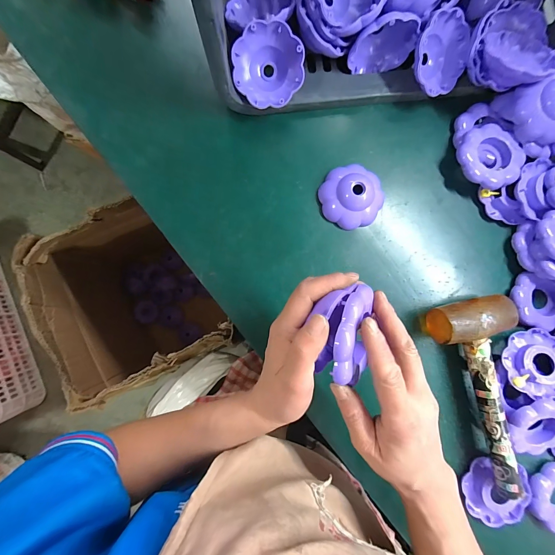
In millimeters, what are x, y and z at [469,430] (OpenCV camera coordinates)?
(258, 206, 388)

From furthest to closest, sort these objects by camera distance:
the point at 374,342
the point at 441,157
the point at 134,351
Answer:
the point at 134,351
the point at 441,157
the point at 374,342

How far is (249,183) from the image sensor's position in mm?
391

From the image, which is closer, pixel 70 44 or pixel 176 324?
pixel 70 44

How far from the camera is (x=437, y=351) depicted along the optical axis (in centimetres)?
39.2

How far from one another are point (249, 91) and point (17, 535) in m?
0.444

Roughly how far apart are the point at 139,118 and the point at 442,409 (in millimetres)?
569

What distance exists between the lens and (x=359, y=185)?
36.4 centimetres

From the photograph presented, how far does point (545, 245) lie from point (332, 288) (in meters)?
0.321

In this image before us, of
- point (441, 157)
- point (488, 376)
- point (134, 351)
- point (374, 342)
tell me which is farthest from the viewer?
point (134, 351)

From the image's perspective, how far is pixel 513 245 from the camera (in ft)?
1.284

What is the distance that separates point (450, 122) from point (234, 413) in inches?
18.33

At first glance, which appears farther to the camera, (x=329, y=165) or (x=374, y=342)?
(x=329, y=165)

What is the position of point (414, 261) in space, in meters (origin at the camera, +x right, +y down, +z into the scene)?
(0.187, -0.022, 0.394)

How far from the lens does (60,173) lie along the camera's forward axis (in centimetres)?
114.5

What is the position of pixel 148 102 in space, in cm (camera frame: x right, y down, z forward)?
(-17.5, -23.7, 39.2)

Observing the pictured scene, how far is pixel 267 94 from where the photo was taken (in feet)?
1.204

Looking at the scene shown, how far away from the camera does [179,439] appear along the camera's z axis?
271 millimetres

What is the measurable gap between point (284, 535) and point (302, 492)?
0.201 feet

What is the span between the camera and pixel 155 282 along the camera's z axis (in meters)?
1.036

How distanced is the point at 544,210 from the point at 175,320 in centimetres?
104.6

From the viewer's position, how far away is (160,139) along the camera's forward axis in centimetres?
39.2
